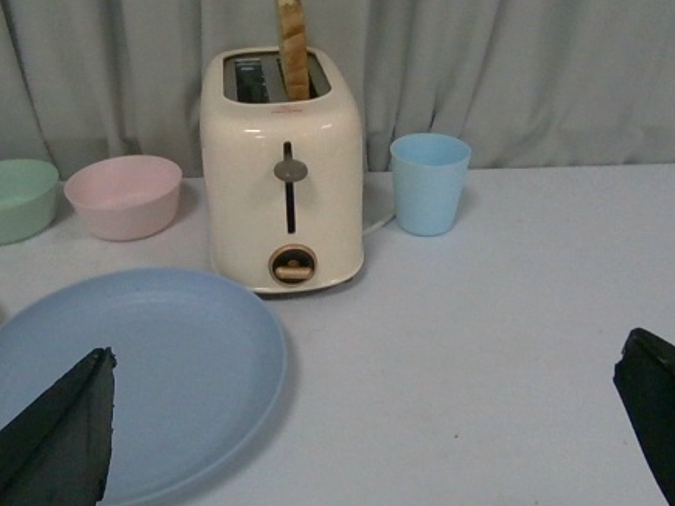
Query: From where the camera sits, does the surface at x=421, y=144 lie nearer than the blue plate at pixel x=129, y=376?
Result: no
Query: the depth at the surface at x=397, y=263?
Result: around 58.4 cm
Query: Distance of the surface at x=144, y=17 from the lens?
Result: around 58.2 cm
